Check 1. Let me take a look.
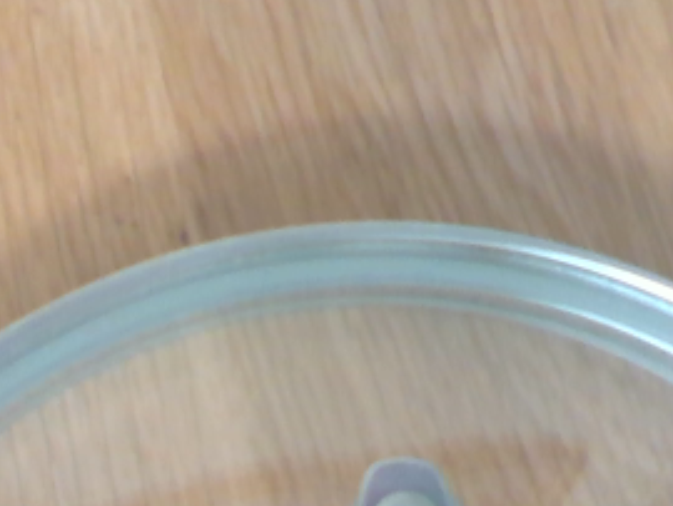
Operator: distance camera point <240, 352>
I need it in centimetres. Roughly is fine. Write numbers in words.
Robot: Nineteen centimetres.
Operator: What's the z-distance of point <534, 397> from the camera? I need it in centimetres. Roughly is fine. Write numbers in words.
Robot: Twenty centimetres.
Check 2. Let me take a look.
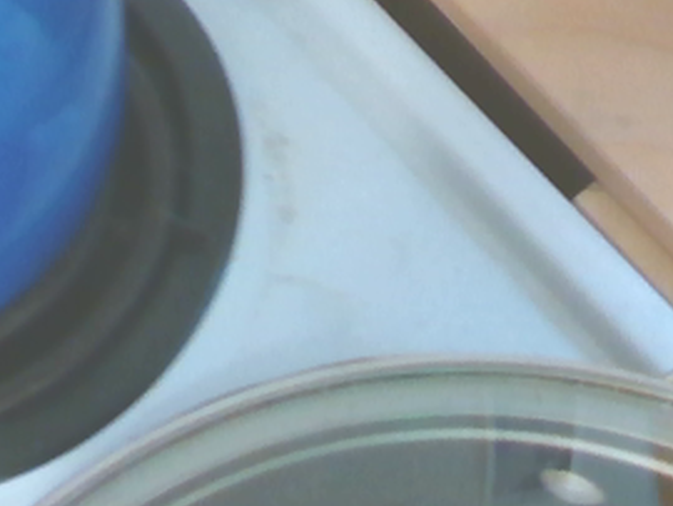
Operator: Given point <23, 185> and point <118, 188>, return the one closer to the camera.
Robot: Point <23, 185>.
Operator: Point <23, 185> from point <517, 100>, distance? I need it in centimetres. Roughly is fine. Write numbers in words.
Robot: Fifteen centimetres.
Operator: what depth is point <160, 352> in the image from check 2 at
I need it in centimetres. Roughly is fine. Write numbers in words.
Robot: Thirty-nine centimetres.
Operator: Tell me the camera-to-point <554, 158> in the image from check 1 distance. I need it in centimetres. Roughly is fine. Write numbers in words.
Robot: Twenty centimetres.
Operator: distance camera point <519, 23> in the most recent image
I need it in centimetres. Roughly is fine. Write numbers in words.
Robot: Forty-three centimetres.
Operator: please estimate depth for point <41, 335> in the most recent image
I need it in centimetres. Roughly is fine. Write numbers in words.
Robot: Thirty-eight centimetres.
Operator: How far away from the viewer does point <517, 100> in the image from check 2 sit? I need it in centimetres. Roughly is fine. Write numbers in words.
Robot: Forty-three centimetres.
